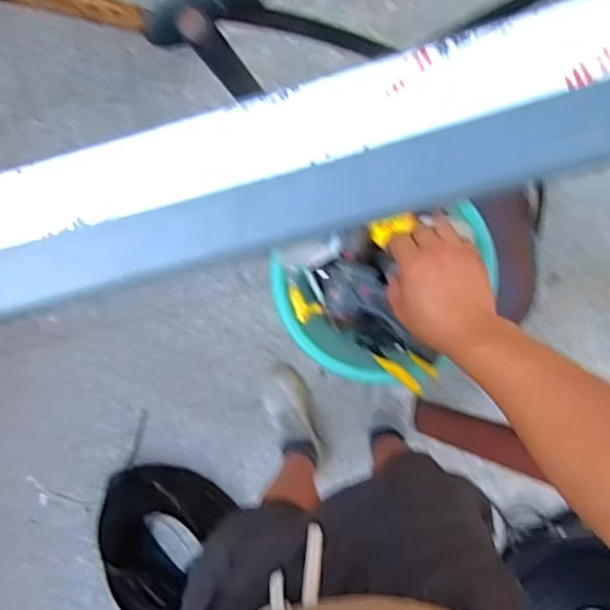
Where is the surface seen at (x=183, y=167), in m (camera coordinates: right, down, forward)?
(-0.046, -0.052, 0.207)

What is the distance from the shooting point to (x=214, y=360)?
1.425 m

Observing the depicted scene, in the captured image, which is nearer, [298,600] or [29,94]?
[298,600]

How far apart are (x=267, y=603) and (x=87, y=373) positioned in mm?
1046

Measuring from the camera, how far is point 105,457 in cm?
147.3

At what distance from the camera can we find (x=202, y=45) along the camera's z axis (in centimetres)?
51.8

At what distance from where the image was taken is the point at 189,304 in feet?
4.640

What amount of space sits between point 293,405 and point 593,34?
123.0cm

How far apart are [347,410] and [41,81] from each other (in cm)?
115.5

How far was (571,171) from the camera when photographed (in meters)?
1.238

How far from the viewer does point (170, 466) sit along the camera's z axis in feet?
4.743

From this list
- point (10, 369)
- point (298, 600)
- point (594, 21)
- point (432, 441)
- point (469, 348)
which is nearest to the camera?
point (594, 21)

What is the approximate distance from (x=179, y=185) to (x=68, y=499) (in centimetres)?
152.2

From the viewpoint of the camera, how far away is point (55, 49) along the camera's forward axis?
141.3 cm

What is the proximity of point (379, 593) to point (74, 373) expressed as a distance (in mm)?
1149

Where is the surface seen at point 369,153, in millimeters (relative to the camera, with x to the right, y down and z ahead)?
(23, -54, 198)

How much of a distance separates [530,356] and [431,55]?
0.317 meters

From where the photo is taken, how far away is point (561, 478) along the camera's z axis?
0.410 meters

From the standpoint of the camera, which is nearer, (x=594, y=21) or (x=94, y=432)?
(x=594, y=21)

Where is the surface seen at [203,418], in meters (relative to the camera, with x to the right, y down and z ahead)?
(-0.265, 0.297, 1.438)

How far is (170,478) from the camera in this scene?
1.435 metres

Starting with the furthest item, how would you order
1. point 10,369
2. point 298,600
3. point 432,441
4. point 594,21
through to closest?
point 10,369 → point 432,441 → point 298,600 → point 594,21

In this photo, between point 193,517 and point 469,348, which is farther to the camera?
point 193,517
